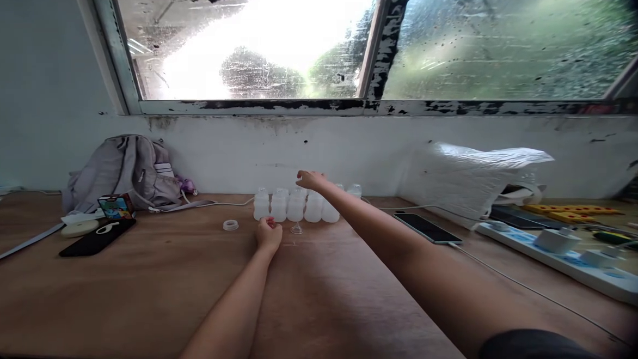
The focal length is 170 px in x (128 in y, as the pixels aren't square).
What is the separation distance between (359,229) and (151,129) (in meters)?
0.795

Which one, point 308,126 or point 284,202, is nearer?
point 284,202

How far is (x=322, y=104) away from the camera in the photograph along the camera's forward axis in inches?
26.60

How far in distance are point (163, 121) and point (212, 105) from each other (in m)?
0.200

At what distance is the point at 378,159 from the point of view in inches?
31.17

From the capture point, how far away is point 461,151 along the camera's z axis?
71.5 centimetres

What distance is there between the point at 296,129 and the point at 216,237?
0.549 meters

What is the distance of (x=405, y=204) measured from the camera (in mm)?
833

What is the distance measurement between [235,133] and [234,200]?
34.0cm

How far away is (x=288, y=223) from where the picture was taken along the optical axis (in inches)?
20.37

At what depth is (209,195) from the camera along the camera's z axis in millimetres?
623

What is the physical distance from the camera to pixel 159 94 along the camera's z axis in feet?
6.083

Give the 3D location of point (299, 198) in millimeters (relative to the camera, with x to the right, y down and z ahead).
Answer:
(-56, 73, 515)

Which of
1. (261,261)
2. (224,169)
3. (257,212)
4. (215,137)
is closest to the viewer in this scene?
(261,261)

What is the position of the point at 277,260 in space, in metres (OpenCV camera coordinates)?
(-0.086, 0.232, 0.362)

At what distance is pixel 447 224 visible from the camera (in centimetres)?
68.4

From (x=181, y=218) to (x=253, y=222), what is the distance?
0.757 ft

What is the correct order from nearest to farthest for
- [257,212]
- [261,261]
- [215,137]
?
[261,261]
[257,212]
[215,137]

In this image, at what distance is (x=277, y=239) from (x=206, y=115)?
0.611 metres

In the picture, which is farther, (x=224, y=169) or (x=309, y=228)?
(x=224, y=169)

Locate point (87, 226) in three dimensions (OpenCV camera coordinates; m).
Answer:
(-0.621, 0.174, 0.302)

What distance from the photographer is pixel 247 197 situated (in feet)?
2.144

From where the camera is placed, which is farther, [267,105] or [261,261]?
[267,105]
